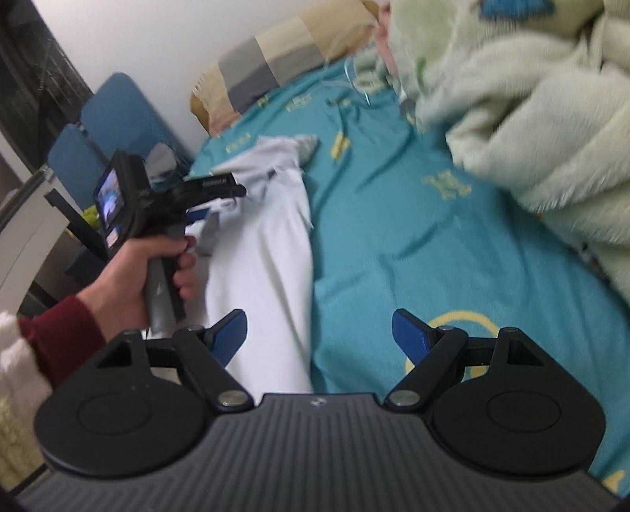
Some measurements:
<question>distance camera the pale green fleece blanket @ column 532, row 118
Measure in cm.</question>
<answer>Approximately 11.9 centimeters</answer>
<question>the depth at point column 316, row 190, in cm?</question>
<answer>Approximately 36.4 centimeters</answer>
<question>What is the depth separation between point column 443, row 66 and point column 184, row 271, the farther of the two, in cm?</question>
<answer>Approximately 7.0 centimeters</answer>
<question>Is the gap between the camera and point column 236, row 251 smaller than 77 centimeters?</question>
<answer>Yes</answer>
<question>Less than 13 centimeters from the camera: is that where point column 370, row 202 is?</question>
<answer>No</answer>
